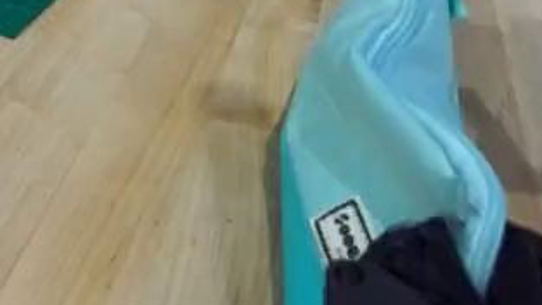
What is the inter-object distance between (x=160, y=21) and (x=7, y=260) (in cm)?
17.9

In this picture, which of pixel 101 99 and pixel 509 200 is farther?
pixel 509 200

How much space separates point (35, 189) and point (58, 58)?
0.088 m

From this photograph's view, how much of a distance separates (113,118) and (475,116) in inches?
8.30

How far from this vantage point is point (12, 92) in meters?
0.295

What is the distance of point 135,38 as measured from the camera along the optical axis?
348 mm

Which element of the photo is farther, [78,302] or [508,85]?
[508,85]

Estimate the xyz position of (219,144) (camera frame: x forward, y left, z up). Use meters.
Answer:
(0.302, 0.024, 0.003)

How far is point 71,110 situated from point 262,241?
0.355 feet

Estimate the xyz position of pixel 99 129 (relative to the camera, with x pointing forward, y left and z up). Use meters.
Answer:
(0.291, 0.077, 0.010)

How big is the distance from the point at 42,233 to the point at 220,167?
83 mm

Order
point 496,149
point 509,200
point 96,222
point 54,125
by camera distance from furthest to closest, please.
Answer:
point 496,149, point 509,200, point 54,125, point 96,222

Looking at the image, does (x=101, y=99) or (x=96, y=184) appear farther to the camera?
(x=101, y=99)

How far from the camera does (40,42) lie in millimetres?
327

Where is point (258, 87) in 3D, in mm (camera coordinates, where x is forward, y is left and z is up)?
(343, 6, 35)

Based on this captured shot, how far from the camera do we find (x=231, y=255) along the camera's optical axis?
256 mm

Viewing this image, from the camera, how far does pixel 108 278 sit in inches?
9.27

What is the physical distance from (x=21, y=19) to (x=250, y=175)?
0.480ft

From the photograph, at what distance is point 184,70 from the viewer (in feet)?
1.112

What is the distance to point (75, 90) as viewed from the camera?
1.004 feet

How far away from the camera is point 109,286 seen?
23.3cm

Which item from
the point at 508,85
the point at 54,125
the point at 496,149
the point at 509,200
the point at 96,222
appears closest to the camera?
the point at 96,222

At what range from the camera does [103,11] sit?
35.9 centimetres
